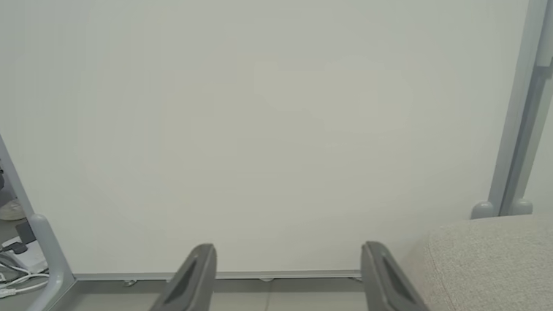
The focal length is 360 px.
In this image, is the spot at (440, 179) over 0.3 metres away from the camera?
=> Yes.
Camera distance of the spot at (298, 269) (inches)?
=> 31.1 inches.
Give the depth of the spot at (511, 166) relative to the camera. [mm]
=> 682 millimetres.
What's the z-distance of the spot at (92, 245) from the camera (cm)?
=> 81.2 centimetres.
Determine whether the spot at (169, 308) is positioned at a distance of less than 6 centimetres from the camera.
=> No.
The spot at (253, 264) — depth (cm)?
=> 79.5 centimetres.
